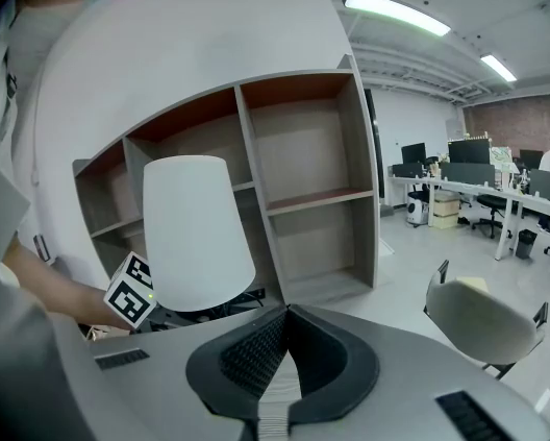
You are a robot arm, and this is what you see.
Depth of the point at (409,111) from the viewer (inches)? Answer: 93.1 in
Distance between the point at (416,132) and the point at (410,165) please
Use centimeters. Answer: 129.0 cm
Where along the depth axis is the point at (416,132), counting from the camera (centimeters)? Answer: 246.7 cm
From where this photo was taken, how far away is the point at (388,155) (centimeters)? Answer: 271.3 cm
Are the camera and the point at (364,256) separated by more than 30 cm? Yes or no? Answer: Yes
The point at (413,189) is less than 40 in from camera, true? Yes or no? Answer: No
